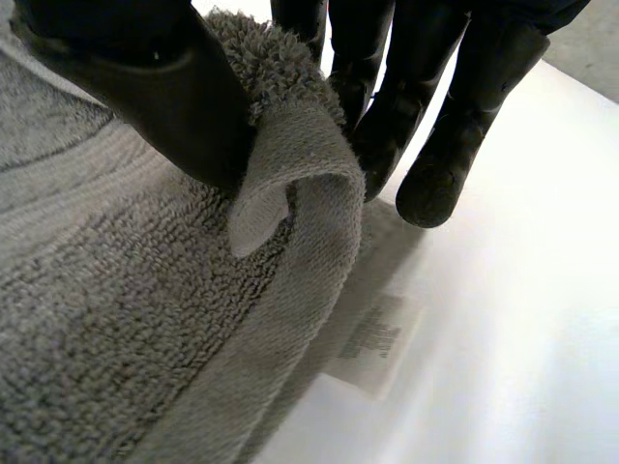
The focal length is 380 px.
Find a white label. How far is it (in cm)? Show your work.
Location: (368, 362)
Edge pixels: (356, 330), (403, 354)
Span in pixels = √((403 − 356)² + (354 − 330)²) = 53 px
Real span ≈ 2.1 cm
Depth = focal length × real span / span in pixels = 380 × 2.1 / 53 = 15.1 cm
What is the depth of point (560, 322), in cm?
19.3
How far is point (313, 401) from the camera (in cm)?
13.3
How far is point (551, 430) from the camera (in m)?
0.156
